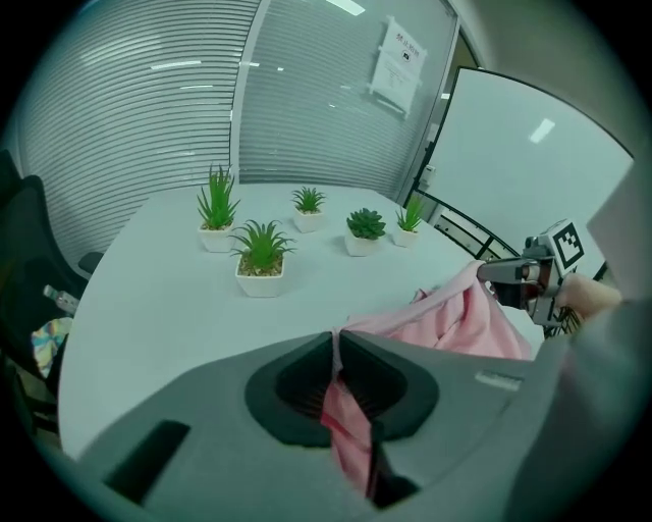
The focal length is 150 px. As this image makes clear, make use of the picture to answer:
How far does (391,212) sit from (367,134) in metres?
0.472

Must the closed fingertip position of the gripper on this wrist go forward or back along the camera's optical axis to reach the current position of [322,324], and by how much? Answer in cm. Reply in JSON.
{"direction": "forward", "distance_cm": 6.3}

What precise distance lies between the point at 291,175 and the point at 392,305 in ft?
2.182

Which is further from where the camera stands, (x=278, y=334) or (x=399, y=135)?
(x=399, y=135)

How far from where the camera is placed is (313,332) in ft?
0.533

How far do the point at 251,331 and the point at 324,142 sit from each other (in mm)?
758

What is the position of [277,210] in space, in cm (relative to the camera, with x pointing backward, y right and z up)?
(-37.8, -13.7, 12.4)

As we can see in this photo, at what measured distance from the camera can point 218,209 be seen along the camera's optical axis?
7.41 inches

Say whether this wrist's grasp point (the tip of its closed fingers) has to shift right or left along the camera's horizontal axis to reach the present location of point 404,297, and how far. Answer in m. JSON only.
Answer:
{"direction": "right", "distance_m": 0.115}

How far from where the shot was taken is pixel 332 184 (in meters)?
0.769

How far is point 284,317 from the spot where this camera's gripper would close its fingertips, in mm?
88

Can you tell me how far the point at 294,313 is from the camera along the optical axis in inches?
6.99

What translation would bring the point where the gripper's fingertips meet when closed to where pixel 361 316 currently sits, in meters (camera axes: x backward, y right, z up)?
(-0.082, 0.032, -0.023)

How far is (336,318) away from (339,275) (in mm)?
78

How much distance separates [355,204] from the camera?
1.763ft

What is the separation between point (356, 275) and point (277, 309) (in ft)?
0.447

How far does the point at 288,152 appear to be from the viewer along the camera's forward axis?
559 mm

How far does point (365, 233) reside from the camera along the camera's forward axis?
260 mm

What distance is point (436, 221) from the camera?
5.823ft

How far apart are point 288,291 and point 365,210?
190 mm

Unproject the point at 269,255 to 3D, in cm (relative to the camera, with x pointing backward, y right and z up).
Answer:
(-16.8, -6.9, 0.3)

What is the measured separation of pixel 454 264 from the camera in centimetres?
37.4

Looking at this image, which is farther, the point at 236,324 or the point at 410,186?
the point at 410,186

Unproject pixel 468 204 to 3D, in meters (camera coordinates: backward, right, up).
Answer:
(-0.658, 0.762, 0.300)

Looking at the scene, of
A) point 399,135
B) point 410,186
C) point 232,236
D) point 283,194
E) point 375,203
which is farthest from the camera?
point 410,186

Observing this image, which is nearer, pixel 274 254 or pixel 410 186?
pixel 274 254

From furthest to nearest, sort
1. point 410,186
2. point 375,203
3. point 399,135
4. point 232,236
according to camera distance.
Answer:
point 410,186 → point 399,135 → point 375,203 → point 232,236
